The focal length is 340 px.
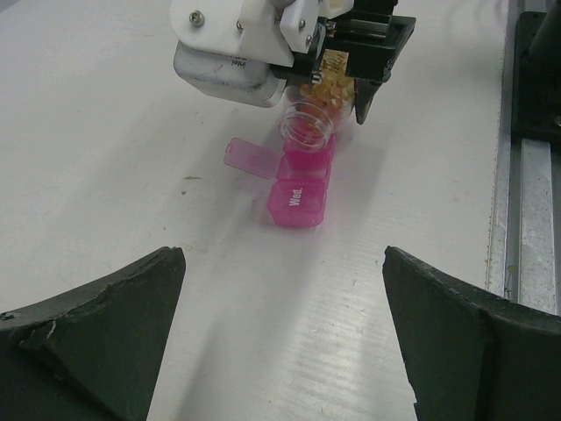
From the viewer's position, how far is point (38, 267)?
25.7cm

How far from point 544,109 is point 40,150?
1.527 ft

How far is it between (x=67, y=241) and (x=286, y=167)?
0.181m

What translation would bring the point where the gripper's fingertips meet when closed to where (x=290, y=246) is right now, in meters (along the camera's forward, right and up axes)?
(0.097, 0.007, -0.006)

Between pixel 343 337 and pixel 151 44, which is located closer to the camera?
pixel 343 337

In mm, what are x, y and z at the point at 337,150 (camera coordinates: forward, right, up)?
(295, 49, 54)

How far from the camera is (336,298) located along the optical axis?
0.222 m

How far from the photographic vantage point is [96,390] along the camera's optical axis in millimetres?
83

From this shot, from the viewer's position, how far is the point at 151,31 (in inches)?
17.57

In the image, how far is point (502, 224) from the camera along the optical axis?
0.799 ft

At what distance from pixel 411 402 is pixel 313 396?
0.053 metres

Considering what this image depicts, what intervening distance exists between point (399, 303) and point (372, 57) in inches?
4.48

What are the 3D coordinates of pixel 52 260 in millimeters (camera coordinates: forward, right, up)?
(260, -175, -35)

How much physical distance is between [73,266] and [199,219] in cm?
9.9

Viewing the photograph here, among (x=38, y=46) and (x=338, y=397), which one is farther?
(x=38, y=46)

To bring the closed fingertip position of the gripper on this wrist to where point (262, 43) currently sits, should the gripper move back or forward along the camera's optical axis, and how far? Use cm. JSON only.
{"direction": "back", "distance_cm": 3.5}

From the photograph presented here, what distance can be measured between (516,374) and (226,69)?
4.86 inches

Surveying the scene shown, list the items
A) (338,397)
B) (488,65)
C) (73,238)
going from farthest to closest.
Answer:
(488,65) → (73,238) → (338,397)

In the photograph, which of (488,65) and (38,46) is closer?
(488,65)

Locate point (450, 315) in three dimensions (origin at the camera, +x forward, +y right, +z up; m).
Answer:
(0.088, 0.044, -0.026)

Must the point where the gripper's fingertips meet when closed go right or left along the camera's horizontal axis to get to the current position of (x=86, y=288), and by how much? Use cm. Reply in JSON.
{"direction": "left", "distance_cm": 5.5}

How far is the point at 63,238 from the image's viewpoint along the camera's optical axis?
0.270 m

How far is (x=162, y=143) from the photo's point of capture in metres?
0.321

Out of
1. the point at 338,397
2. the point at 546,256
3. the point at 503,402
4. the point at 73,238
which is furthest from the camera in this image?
the point at 73,238

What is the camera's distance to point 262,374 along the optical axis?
0.659 ft

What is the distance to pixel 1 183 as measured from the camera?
1.025 feet

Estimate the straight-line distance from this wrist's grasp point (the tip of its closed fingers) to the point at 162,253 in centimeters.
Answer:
4.9
